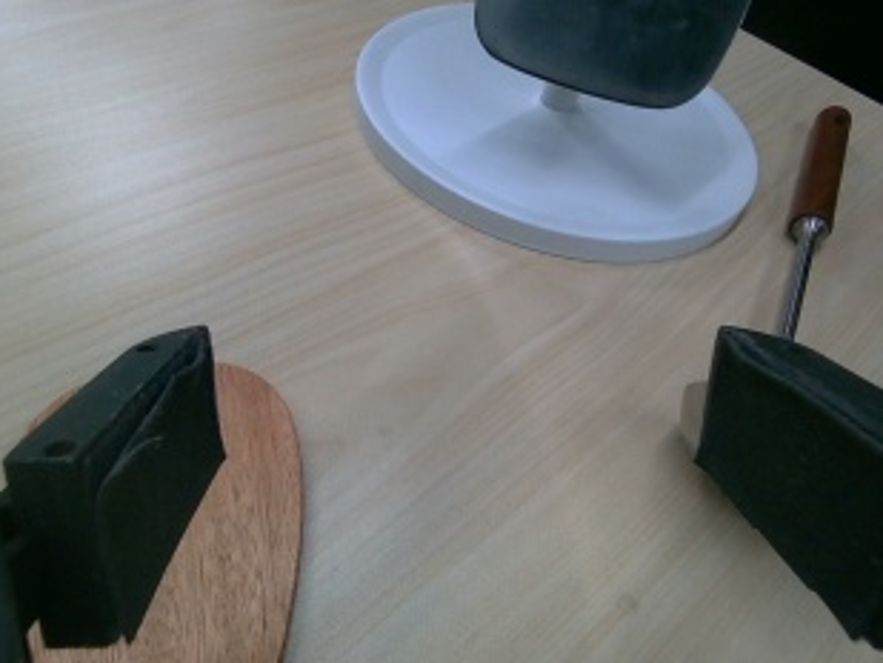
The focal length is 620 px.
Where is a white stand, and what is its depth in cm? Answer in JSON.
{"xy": [587, 178], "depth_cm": 28.1}
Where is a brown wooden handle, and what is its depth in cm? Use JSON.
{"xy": [815, 198], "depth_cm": 28.9}
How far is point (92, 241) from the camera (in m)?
0.229
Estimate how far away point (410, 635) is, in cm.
16.0
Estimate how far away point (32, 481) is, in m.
0.061
